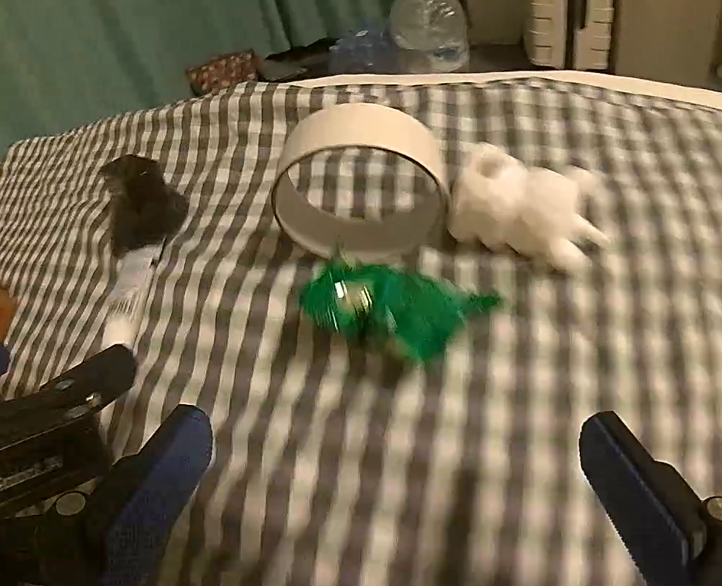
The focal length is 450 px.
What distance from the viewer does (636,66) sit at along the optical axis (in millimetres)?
1174

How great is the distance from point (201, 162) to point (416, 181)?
0.537 ft

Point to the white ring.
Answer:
[357,180]

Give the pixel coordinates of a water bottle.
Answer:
(427, 18)

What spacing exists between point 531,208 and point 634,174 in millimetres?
84

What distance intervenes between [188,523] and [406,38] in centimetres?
139.9

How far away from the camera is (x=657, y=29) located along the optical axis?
3.383 ft

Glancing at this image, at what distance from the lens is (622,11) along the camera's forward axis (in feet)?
3.38

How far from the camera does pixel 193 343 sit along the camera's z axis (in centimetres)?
22.6

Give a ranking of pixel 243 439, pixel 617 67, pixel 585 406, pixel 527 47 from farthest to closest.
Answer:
1. pixel 527 47
2. pixel 617 67
3. pixel 243 439
4. pixel 585 406

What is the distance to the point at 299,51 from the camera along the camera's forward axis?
184.7cm

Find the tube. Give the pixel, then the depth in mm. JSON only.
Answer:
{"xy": [131, 289], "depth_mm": 243}

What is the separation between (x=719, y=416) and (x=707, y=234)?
98 millimetres

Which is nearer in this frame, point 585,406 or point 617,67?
point 585,406

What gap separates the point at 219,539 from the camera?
164 mm

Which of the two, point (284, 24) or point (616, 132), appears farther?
point (284, 24)

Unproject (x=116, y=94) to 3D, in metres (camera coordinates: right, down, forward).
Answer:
(-0.715, -0.558, 1.052)

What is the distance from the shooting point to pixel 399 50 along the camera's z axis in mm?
1274

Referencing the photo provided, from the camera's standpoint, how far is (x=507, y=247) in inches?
8.42

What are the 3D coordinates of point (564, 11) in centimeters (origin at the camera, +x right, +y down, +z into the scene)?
(63.1, -89.7, 110.1)

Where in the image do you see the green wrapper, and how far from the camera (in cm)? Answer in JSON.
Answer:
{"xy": [390, 307], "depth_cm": 17.5}
